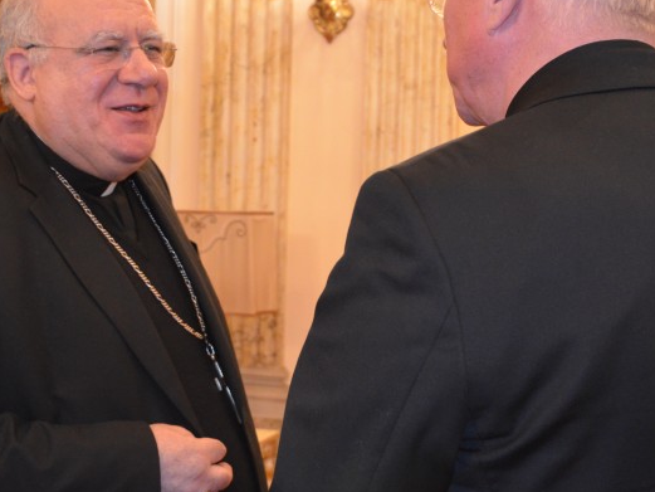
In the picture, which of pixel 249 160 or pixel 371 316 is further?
pixel 249 160

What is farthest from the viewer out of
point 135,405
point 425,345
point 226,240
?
point 226,240

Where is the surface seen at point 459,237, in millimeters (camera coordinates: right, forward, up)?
(145, 1230, 10)

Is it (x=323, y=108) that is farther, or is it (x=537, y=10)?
(x=323, y=108)

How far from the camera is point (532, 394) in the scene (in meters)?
1.23

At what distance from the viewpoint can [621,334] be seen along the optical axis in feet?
4.03

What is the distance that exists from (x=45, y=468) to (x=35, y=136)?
2.57 ft

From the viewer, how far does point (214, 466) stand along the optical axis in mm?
2213

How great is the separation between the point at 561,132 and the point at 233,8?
496 centimetres

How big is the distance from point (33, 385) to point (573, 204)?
130 centimetres

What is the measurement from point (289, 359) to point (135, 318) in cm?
396

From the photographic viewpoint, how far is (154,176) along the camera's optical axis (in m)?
2.90

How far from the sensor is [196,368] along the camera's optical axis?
247 cm

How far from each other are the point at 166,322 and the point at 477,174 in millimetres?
1319

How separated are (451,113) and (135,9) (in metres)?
3.44

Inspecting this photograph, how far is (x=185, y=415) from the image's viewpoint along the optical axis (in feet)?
7.47

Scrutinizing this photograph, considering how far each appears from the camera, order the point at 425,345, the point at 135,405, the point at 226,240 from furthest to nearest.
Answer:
1. the point at 226,240
2. the point at 135,405
3. the point at 425,345

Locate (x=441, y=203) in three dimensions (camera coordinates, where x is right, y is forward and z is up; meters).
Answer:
(0.13, 1.25, 0.05)

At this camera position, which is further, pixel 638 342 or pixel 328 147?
pixel 328 147

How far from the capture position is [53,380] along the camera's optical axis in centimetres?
220

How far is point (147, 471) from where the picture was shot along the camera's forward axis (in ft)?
6.92

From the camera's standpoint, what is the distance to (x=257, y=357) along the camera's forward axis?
20.1ft

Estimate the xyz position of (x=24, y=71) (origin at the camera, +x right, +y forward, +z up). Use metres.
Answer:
(-0.67, 2.46, 0.38)
